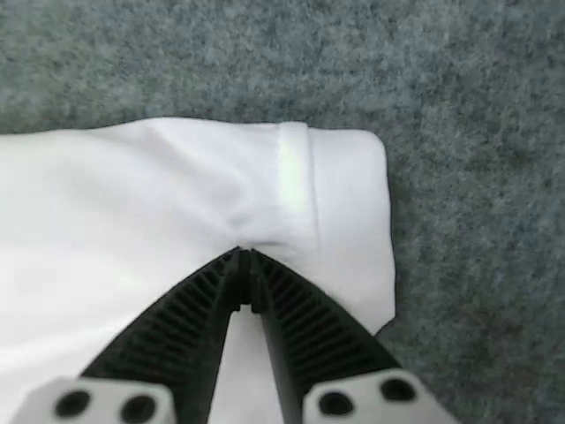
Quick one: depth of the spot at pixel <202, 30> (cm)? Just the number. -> 11.3
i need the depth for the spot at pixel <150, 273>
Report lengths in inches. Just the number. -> 4.7
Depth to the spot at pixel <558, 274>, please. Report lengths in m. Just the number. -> 0.122
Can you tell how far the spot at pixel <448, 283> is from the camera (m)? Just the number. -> 0.122
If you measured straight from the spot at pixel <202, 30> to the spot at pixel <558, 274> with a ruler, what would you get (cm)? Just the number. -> 12.8
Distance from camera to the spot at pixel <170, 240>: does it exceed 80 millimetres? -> Yes
